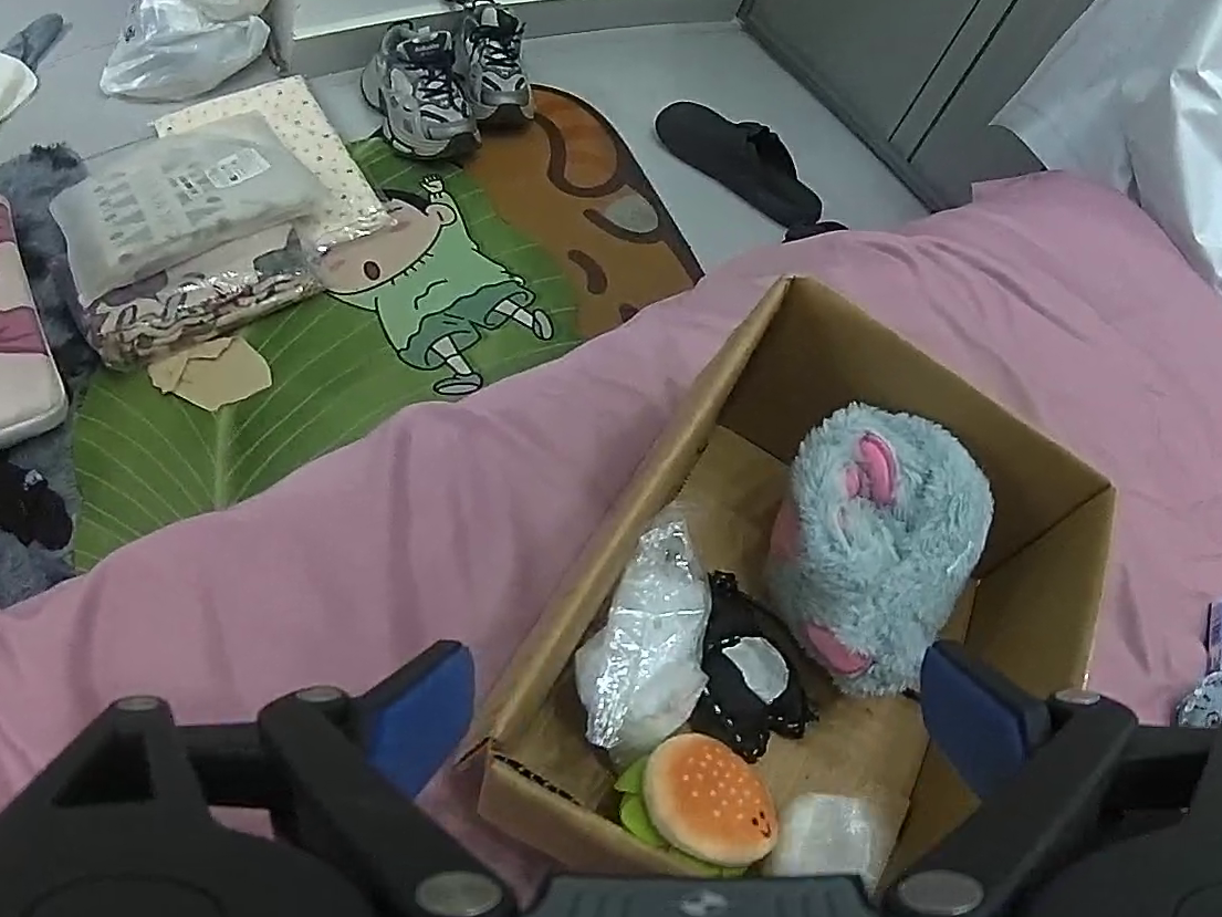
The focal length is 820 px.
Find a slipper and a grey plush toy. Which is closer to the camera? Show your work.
Slipper: at (743, 154), depth ≈ 112.0 cm
Grey plush toy: at (878, 534), depth ≈ 27.0 cm
Compare the depths: 27.0 < 112.0
Answer: grey plush toy
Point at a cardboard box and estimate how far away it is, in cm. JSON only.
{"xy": [805, 354], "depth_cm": 30.5}
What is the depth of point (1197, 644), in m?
0.373
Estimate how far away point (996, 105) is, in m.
1.168
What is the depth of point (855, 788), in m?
0.284
